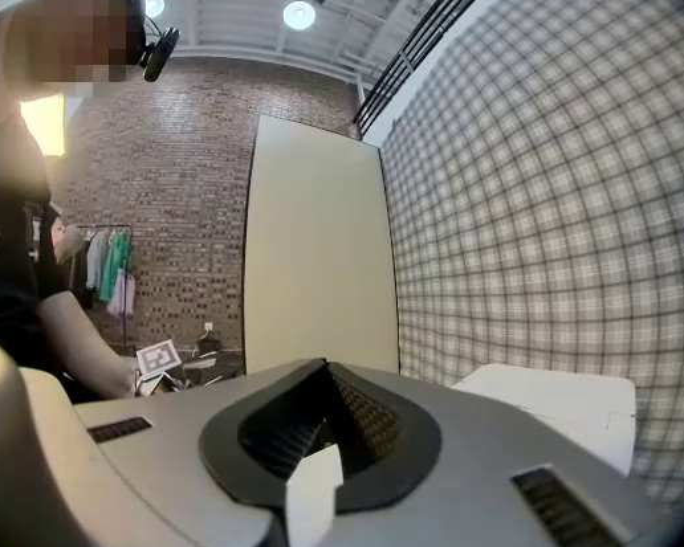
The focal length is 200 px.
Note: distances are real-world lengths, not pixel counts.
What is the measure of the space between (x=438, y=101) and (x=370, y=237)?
78.5 centimetres

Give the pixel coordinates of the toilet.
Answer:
[558, 405]

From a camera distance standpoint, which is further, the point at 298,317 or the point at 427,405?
the point at 298,317

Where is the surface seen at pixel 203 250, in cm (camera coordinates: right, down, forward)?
(-153.3, -23.6, 192.7)

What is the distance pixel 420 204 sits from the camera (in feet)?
3.007

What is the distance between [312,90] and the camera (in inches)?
112.64

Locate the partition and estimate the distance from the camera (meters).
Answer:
(313, 244), 0.967 meters

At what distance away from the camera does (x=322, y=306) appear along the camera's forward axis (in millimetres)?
950

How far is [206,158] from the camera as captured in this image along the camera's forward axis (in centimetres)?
201.3

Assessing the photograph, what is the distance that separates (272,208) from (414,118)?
90.3 centimetres

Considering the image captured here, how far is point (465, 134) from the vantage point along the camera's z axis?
608 mm

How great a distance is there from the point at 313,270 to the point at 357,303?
288 mm

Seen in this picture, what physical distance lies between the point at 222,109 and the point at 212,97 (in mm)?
352

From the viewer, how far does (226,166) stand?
2115 mm

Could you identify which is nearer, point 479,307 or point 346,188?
point 479,307

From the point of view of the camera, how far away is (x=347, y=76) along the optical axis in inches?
124.53

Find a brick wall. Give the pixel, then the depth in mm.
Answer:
(174, 191), 1822 mm

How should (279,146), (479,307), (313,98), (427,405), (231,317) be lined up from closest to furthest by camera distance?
(427,405), (479,307), (279,146), (231,317), (313,98)

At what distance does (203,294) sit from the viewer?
1.876 metres

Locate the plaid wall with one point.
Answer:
[571,191]

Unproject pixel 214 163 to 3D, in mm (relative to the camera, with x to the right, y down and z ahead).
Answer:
(-1626, -1392, 2054)
